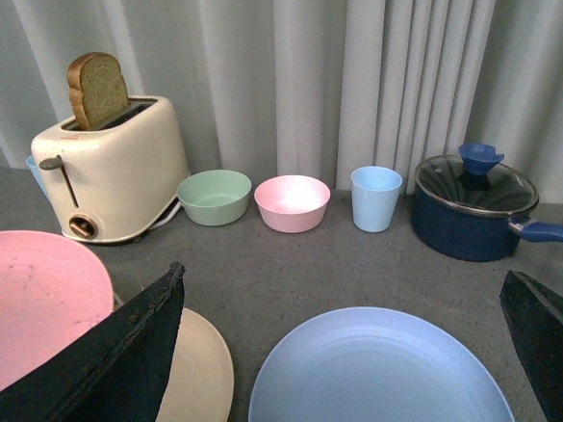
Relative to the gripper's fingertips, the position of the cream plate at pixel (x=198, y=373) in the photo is lower.
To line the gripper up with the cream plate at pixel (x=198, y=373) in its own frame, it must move 26.1 cm down.
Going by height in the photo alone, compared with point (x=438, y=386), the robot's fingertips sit higher.
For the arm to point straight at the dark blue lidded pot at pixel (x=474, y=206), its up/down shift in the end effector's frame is 19.0 cm down.
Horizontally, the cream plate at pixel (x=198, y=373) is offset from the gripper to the left.
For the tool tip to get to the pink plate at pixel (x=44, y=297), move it 23.9 cm left, 17.4 cm down and 16.6 cm forward.
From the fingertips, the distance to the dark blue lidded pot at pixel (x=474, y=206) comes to 44.4 cm.
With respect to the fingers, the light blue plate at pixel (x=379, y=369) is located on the right.
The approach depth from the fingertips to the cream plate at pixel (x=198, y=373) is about 15.5 cm.
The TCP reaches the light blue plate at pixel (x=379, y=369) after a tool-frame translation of 6.3 cm right, 27.3 cm down and 16.9 cm forward.
